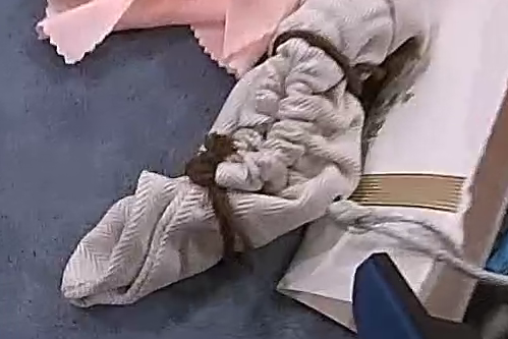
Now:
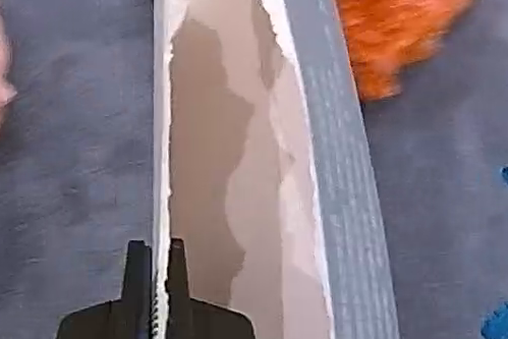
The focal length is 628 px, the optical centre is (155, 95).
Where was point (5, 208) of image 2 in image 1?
hidden
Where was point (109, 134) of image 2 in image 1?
hidden
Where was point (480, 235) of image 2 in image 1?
out of view
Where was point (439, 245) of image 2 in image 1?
out of view
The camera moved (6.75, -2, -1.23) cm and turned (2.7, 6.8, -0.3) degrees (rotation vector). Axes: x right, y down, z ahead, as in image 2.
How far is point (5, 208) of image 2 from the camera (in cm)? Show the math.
In image 1: hidden, so can't triangulate
Estimated depth ≈ 20.6 cm
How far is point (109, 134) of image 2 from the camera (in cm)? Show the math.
In image 1: hidden, so can't triangulate
Estimated depth ≈ 22.5 cm
